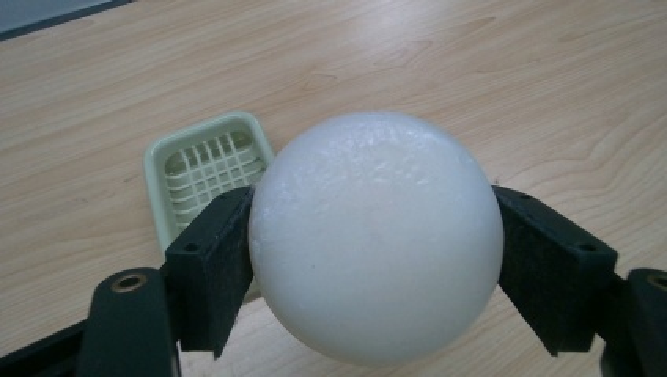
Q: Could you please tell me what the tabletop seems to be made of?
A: It seems to be made of wood, or of a material with a light wood-grain finish.
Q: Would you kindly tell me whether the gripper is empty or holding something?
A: The gripper is holding something between its jaws.
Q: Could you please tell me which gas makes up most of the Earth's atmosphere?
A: Nitrogen makes up most of the Earth's atmosphere.
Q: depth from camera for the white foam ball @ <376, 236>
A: Around 2.9 in.
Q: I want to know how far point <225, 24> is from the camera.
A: Around 13.2 in.
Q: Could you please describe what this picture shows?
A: Two dark gripper jaws hold a smooth, rounded white object above a light wood-grain surface, with a pale green slotted tray partly hidden behind it.
